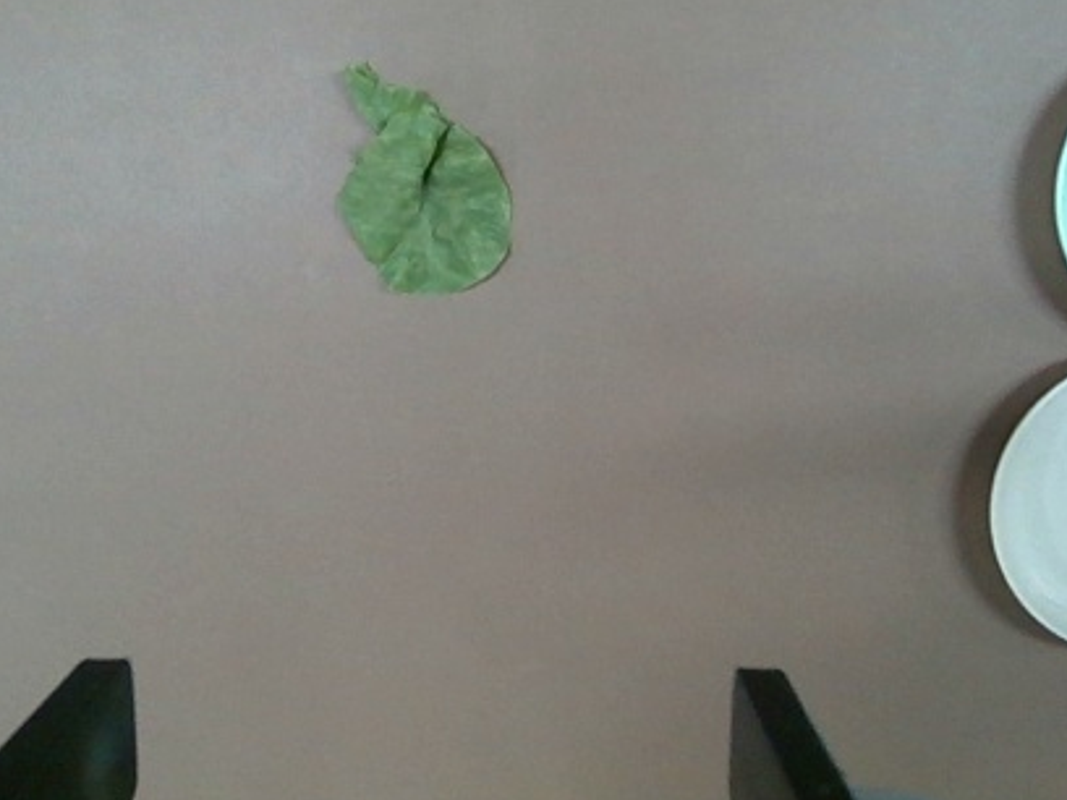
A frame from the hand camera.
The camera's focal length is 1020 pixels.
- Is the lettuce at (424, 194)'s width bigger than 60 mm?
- Yes
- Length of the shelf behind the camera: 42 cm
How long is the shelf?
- 42 cm
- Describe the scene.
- A green, leafy item lies on a plain brownish-grey surface. Two round, pale dishes are partly visible at the right edge, one white and one light teal. Dark gripper fingers show at the bottom corners.
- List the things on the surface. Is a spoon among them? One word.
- No
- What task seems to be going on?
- Possibly picking up an item
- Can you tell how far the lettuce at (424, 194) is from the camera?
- Around 630 mm
